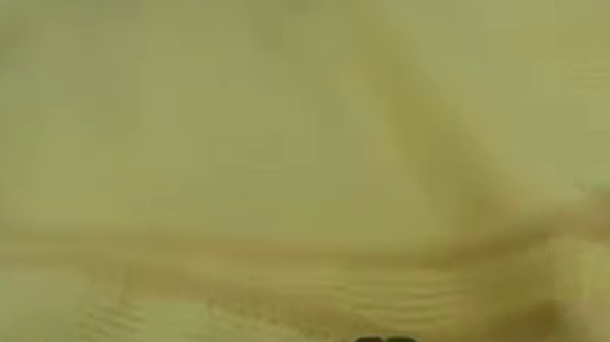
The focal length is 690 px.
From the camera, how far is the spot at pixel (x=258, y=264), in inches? approximately 5.0 inches
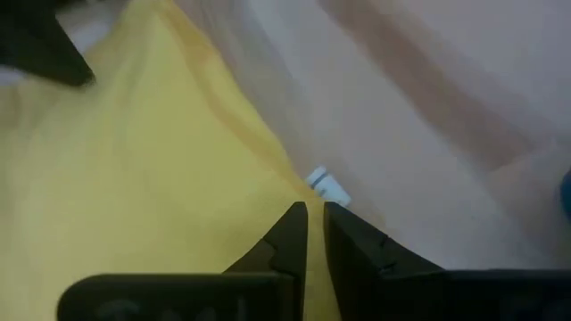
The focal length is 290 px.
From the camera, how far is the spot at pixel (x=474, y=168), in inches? approximately 4.9 inches
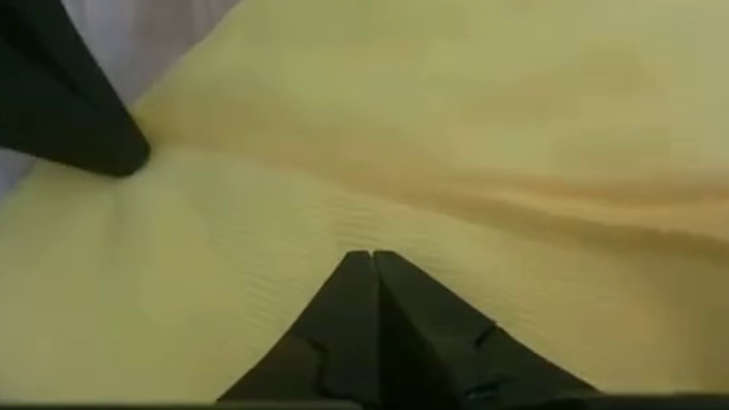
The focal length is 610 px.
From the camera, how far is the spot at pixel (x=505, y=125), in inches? approximately 6.2 inches
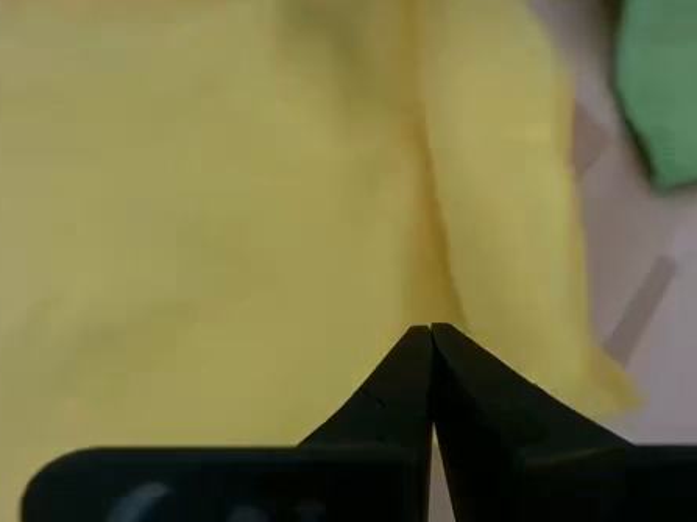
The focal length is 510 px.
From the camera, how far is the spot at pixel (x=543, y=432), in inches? approximately 2.3 inches
